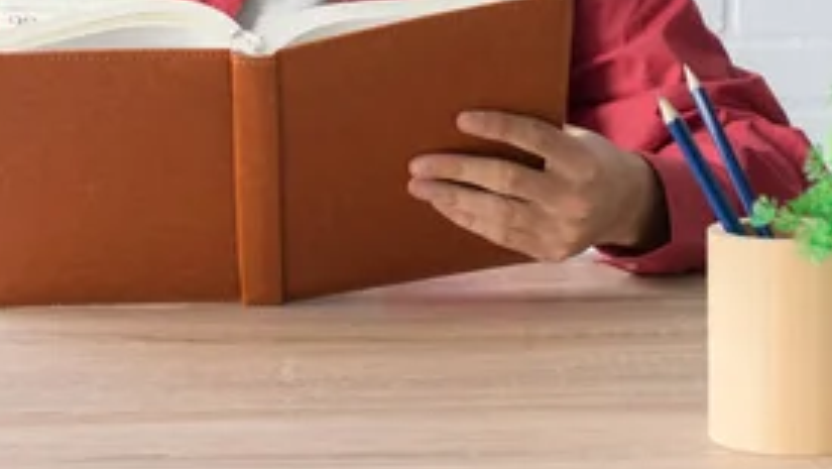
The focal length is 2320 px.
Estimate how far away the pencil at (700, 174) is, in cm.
124.6
